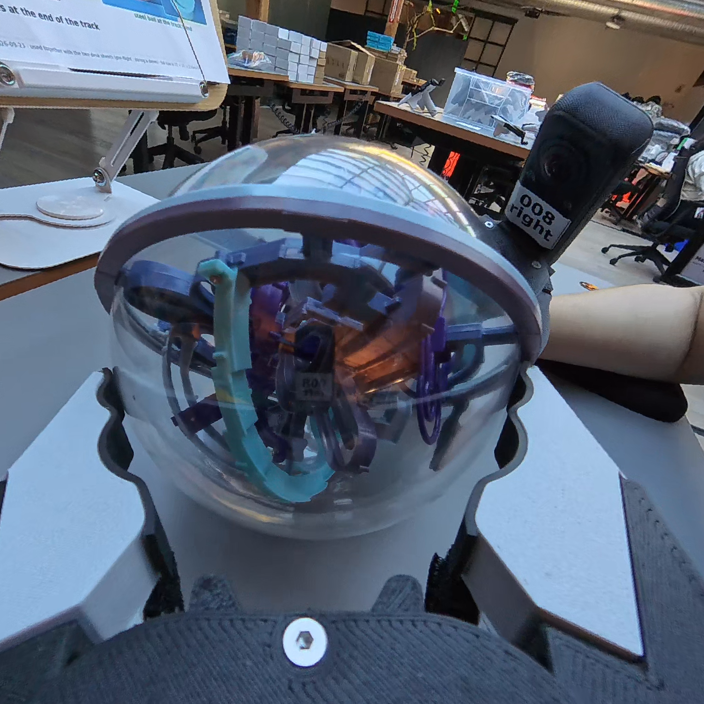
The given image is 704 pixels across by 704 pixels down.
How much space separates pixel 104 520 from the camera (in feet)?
0.209

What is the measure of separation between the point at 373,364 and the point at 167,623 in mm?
76

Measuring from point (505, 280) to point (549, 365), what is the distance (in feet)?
1.187

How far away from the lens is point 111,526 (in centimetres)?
6.3

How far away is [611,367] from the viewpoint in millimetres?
400

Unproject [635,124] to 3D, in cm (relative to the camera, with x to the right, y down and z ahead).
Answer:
(12.1, -9.7, 18.6)

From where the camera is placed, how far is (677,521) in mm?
291

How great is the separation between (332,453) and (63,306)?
11.46 inches

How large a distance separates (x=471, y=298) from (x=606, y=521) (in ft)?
0.192

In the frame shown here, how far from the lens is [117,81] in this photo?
0.297 metres

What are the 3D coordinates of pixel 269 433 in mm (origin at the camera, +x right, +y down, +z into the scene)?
(-26, 26, 109)

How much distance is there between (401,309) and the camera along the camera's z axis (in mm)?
103

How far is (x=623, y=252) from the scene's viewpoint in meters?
4.568

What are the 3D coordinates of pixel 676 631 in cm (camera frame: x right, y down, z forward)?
(4.7, 4.1, 5.6)

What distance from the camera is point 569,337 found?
38.5cm

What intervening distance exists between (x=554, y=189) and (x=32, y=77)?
332 millimetres

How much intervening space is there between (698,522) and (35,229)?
24.74 inches

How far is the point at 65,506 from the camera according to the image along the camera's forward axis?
6.6 cm
